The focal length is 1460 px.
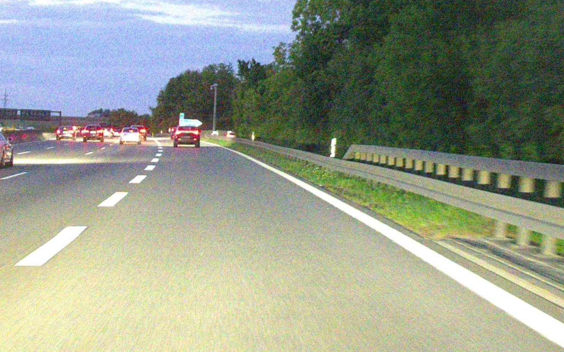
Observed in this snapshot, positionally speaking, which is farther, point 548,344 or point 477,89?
point 477,89

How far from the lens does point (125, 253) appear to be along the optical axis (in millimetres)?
17321

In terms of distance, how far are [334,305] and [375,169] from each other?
67.5ft

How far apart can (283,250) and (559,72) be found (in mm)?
15416

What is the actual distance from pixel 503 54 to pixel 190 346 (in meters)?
24.9

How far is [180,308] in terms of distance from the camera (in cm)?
1227

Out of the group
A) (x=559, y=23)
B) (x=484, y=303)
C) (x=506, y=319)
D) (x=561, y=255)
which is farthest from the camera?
(x=559, y=23)

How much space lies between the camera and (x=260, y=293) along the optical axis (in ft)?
44.2

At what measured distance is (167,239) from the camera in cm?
1960

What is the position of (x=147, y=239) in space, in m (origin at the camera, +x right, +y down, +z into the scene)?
(-1.82, 0.85, 19.62)

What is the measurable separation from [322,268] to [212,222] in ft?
24.0

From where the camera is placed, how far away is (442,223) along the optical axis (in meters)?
22.2

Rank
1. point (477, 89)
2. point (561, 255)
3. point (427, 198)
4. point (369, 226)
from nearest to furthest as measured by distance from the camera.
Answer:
point (561, 255) < point (369, 226) < point (427, 198) < point (477, 89)

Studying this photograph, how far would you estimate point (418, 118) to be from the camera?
4362 cm

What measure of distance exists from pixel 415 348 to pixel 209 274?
5.16 metres

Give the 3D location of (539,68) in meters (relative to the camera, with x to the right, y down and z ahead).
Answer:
(5.70, -2.38, 32.38)

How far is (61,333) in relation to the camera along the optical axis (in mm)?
10750

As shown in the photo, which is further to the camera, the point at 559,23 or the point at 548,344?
the point at 559,23

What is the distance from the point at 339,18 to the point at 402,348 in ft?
200

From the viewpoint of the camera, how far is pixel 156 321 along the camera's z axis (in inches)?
450

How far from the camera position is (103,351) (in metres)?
9.93

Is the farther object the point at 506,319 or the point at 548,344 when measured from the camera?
the point at 506,319

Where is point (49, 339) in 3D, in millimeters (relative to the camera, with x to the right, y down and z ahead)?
(-1687, 1177, 10522)
